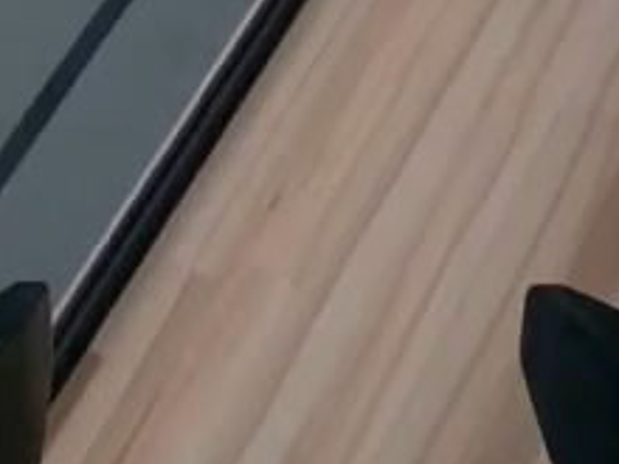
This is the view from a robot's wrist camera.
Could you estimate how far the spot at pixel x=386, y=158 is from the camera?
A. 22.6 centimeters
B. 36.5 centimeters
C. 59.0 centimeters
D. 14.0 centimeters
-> C.
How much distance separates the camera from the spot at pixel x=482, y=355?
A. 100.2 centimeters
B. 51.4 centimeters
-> B.
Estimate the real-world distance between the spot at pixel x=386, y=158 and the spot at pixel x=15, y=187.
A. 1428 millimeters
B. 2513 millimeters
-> A.
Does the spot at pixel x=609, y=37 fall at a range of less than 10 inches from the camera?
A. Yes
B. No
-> B.
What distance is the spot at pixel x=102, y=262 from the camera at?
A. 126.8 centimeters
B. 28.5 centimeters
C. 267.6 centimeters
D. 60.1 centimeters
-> D.
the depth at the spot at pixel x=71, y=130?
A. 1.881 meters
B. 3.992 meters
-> A.
